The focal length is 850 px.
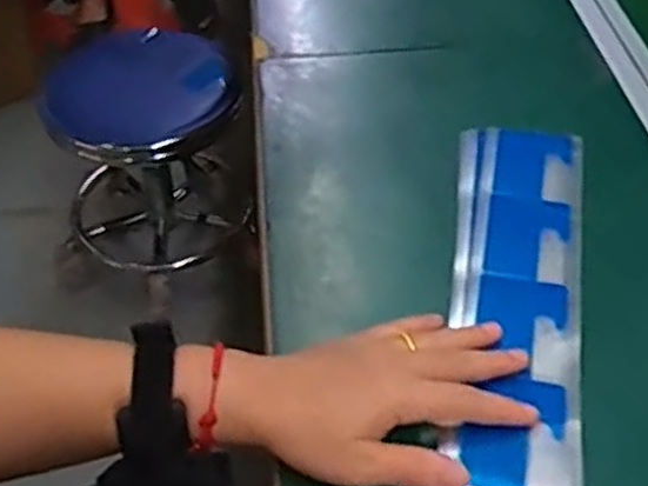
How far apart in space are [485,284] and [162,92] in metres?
0.822

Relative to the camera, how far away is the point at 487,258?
0.563 metres

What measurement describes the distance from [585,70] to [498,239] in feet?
0.703

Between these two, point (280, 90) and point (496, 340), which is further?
point (280, 90)

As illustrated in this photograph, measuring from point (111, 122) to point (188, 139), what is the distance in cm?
16.9

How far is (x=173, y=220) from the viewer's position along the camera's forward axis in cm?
145.1

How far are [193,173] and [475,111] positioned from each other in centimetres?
81.8

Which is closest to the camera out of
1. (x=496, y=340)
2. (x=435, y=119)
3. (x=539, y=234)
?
(x=496, y=340)

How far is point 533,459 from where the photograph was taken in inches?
18.34

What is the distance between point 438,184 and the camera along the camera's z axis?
0.666m

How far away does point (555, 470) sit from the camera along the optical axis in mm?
461

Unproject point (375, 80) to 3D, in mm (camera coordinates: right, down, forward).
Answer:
(44, -138, 721)

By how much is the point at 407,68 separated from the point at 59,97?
0.751 meters

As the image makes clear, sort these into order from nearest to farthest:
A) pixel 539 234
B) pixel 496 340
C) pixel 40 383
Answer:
pixel 40 383 < pixel 496 340 < pixel 539 234

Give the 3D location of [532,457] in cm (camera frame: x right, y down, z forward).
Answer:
(11.0, 11.3, 46.7)

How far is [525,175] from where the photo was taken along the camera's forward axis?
61.5cm

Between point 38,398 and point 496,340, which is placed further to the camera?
point 496,340

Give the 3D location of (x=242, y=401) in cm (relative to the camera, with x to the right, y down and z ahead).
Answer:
(-4.1, 8.0, 43.4)

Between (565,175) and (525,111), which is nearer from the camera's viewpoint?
(565,175)

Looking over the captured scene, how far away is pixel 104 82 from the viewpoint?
129.1cm

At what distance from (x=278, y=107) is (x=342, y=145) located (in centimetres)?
6.3

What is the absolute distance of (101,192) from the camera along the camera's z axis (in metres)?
1.527

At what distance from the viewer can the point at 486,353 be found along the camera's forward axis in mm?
499
